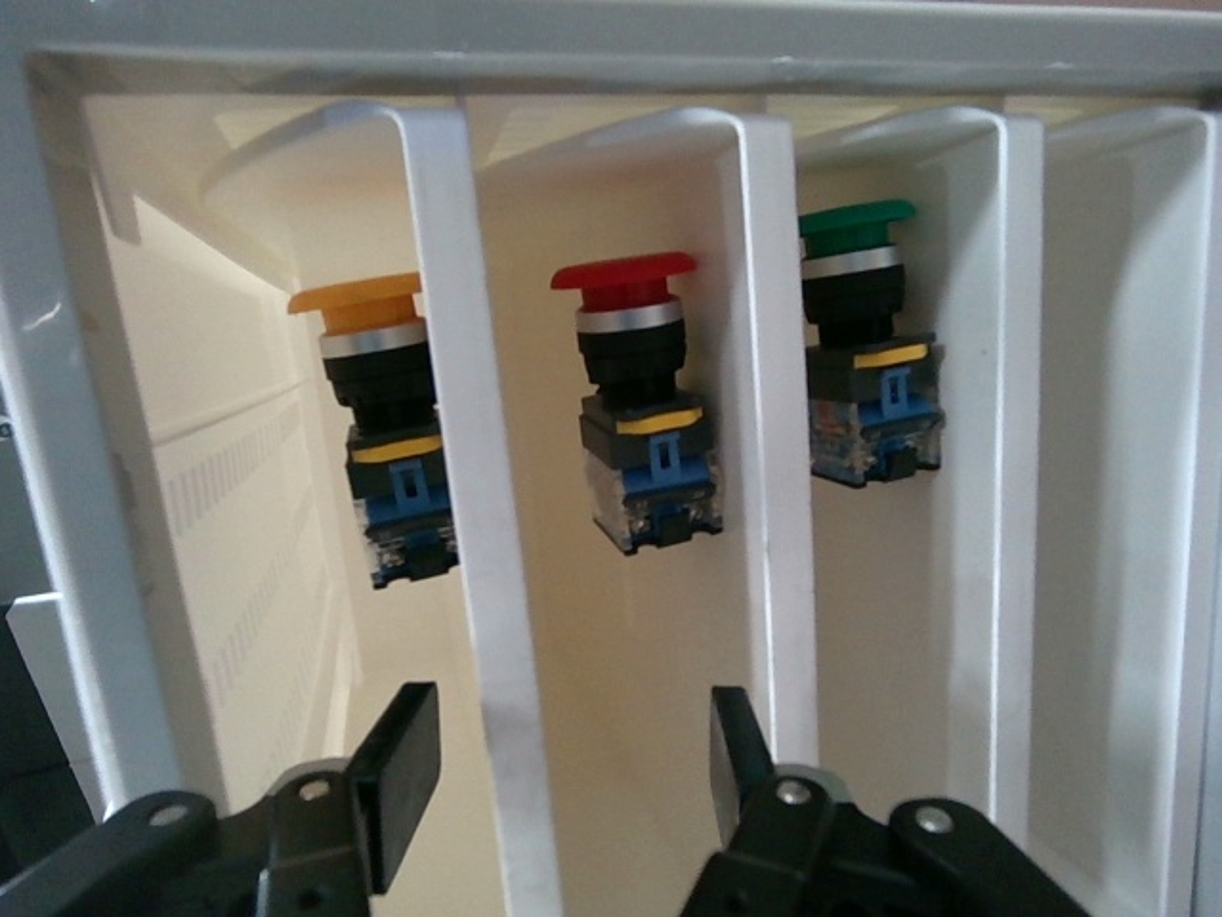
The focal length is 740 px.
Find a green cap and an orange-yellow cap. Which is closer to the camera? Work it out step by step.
Green cap: pixel (837, 230), depth ~ 20.3 cm
Orange-yellow cap: pixel (371, 304), depth ~ 18.1 cm
Compare the depths: 18.1 < 20.3
Closer to the camera: orange-yellow cap
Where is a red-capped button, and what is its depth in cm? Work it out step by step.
Location: (613, 285)
Edges: (621, 258), (628, 309)
Size in pixels = sqrt((628 - 621)**2 + (309 - 258)**2) = 51 px
Actual size ~ 1.3 cm
Distance from the camera = focal length * actual size / size in pixels = 740 * 1.3 / 51 = 18.9 cm
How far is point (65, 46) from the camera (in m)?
0.109
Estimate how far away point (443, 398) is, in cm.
13.7
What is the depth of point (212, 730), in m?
0.145
